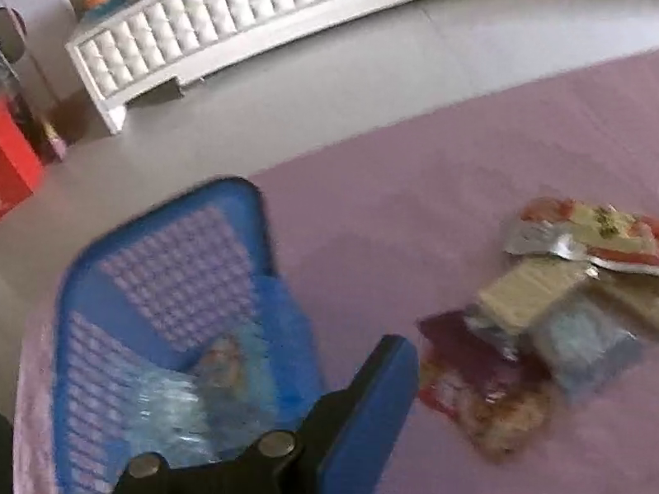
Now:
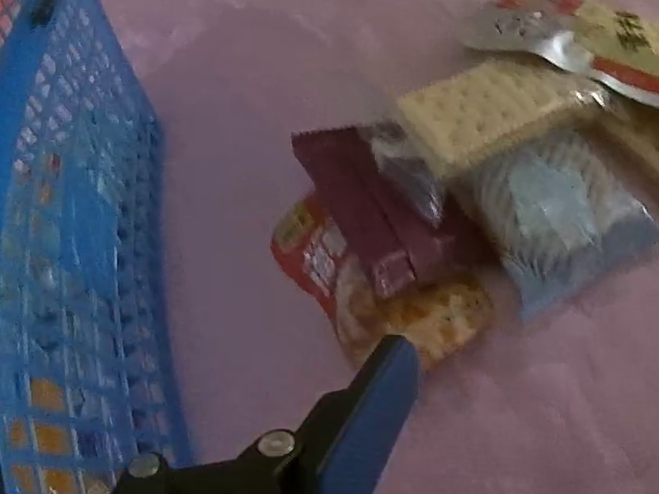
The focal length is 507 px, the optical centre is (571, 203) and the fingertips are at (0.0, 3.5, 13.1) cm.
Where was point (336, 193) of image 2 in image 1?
[450, 351]
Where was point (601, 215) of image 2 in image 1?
[605, 341]
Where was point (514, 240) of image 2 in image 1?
[558, 363]
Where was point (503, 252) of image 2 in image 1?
[553, 371]
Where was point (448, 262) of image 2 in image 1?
[522, 381]
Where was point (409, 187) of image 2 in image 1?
[493, 342]
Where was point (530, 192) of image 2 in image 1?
[563, 335]
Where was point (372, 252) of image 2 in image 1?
[479, 381]
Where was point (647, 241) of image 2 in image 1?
[636, 350]
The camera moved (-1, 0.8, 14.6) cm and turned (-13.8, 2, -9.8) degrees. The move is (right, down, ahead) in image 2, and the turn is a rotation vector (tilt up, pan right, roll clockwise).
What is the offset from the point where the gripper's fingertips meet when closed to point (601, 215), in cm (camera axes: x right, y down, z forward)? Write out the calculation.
In image 1: (605, 341)
Lens distortion: small
Corrected for the turn = (605, 341) rotated by (13.8, -2, 9.8) degrees = (573, 218)
Shift in x = 573 - 601 = -28 px
Pixels from centre = 573 - 571 = 2 px
Depth = (focal length * move right - pixels from centre * move ahead) / shift = (507 * (-1) - 2 * 14.6) / (-28) = (-507 - 29.2) / (-28) = -536.2 / (-28) = 19.2 cm
Right of the camera = (x - centre x) * depth / focal length = (601 - 571) * 19.2 / 507 = 1.1 cm
Down from the camera = (y - centre y) * depth / focal length = (215 - 203) * 19.2 / 507 = 0.5 cm
From the fingertips = (right, down, depth) - fingertips = (1.1, 0.5, 19.2) - (0.0, 3.5, 13.1) = (1.1, -3.0, 6.1) cm
If I closed now, would that point be between the fingertips? no
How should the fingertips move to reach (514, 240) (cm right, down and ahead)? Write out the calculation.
In image 1: (558, 363)
Lens distortion: too large to triangulate
Depth by eye: about 17.8 cm
Right of the camera = (x - centre x) * depth / focal length = (514 - 571) * 17.8 / 507 = -2.0 cm
Down from the camera = (y - centre y) * depth / focal length = (240 - 203) * 17.8 / 507 = 1.3 cm
From the fingertips = (right, down, depth) - fingertips = (-2.0, 1.3, 17.8) - (0.0, 3.5, 13.1) = (-2.0, -2.2, 4.7) cm
If I closed now, would that point be between the fingertips? no
